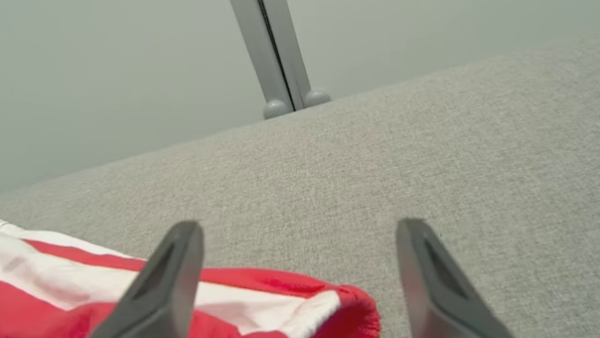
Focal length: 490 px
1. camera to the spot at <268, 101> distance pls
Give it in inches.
approx. 30.3 in
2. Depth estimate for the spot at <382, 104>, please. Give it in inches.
approx. 14.7 in
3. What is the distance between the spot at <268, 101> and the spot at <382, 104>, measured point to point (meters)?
approx. 0.414 m
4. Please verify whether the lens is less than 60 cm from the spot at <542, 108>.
yes
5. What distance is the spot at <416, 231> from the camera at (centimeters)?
approx. 10.2 cm
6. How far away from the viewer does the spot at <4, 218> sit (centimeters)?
approx. 38.4 cm
